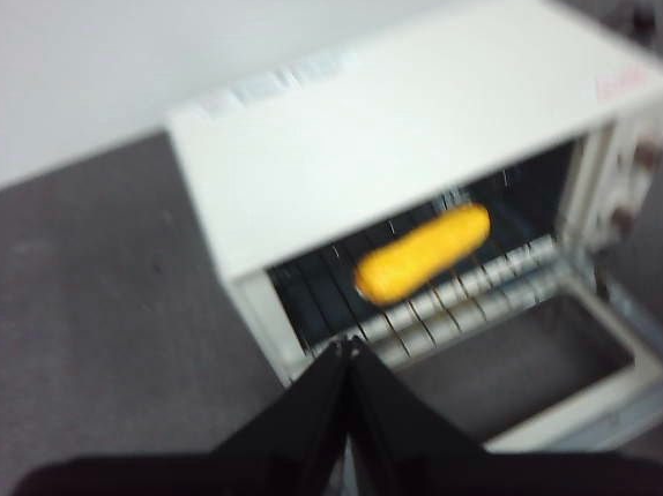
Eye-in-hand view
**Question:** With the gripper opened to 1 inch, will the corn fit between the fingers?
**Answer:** no

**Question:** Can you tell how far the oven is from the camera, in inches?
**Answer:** 15.4

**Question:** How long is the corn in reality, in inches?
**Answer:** 5.0

